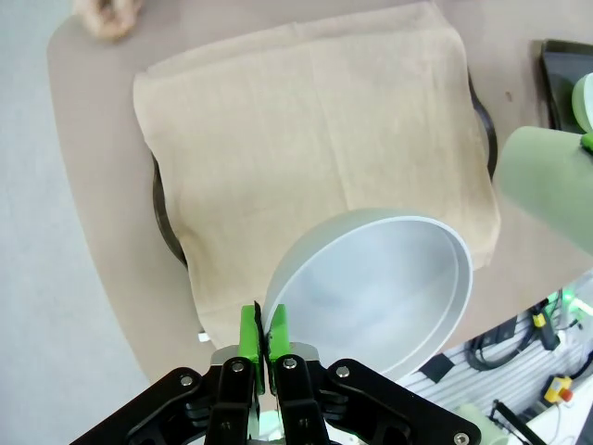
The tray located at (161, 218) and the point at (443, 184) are 13in apart.
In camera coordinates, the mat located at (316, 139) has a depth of 15in.
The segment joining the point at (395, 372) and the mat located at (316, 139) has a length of 11in.
